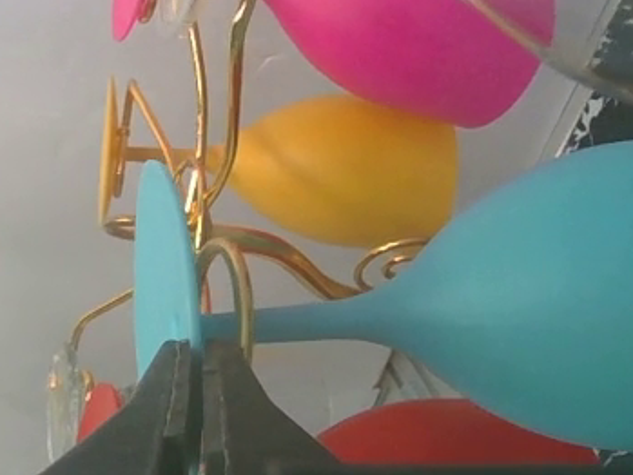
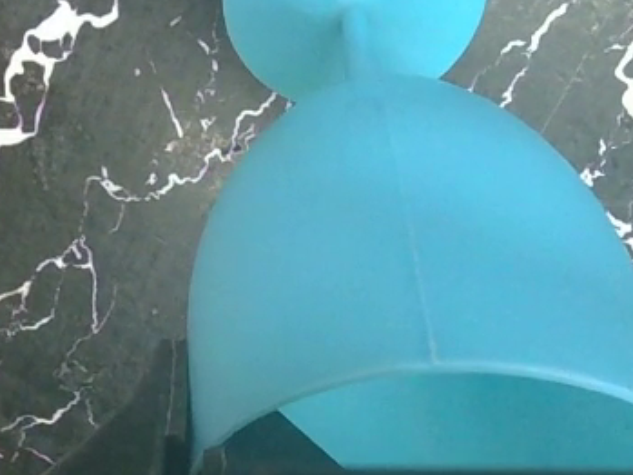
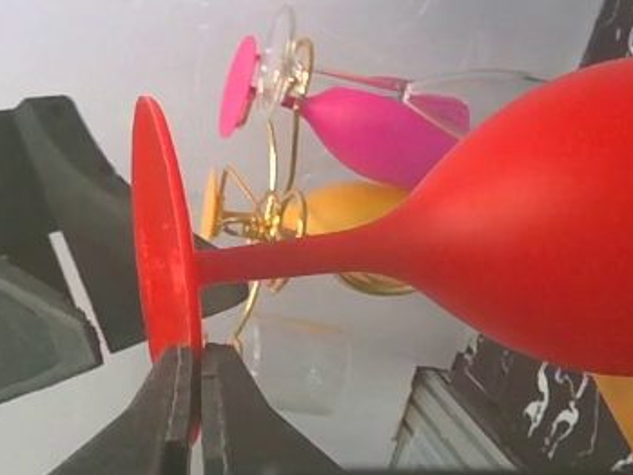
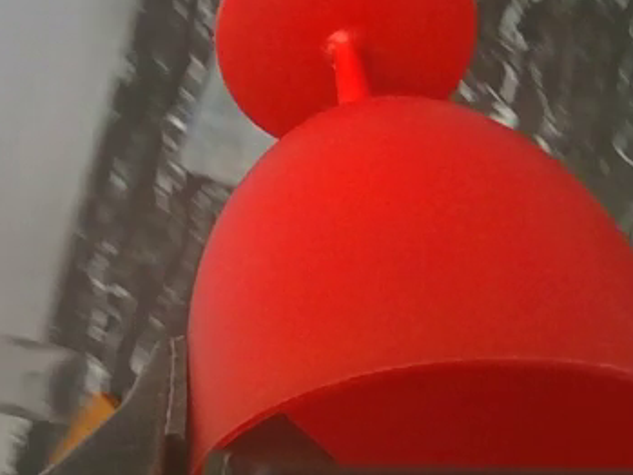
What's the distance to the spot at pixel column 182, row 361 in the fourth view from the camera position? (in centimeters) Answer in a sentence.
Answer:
From the lens, the spot at pixel column 182, row 361 in the fourth view is about 12 cm away.
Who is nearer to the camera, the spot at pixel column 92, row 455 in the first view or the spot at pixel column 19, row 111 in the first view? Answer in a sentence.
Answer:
Comparing how far the spot at pixel column 92, row 455 in the first view and the spot at pixel column 19, row 111 in the first view are from the camera, the nearer is the spot at pixel column 92, row 455 in the first view.
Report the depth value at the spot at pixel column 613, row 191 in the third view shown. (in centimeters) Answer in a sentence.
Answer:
Seen from the camera, the spot at pixel column 613, row 191 in the third view shown lies at a depth of 17 cm.
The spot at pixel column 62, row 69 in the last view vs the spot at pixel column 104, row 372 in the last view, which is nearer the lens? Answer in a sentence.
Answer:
The spot at pixel column 62, row 69 in the last view and the spot at pixel column 104, row 372 in the last view differ in depth, and the closer of them is the spot at pixel column 104, row 372 in the last view.
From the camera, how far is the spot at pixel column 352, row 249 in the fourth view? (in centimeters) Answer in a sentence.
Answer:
The photo places the spot at pixel column 352, row 249 in the fourth view at a depth of 11 cm.
